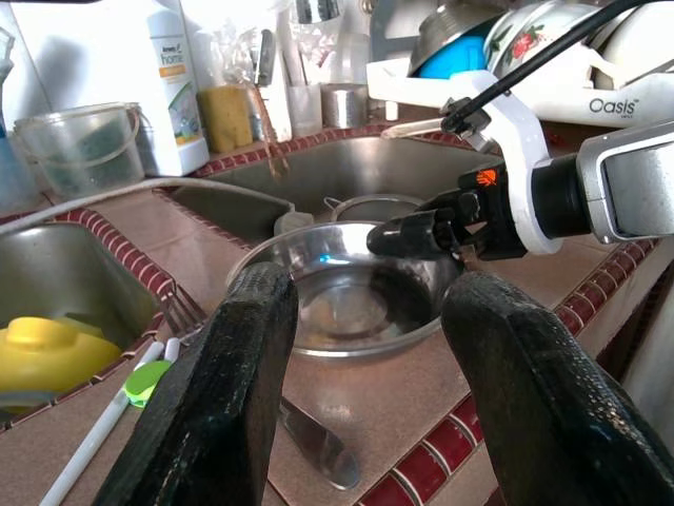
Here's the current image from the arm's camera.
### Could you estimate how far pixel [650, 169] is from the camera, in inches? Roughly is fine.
8 in

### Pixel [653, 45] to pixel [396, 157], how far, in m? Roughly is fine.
0.37 m

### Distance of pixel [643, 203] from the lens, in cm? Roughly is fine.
21 cm

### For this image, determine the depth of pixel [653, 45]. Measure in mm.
473 mm

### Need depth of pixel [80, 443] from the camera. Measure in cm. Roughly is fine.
20 cm

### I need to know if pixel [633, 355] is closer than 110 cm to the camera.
yes

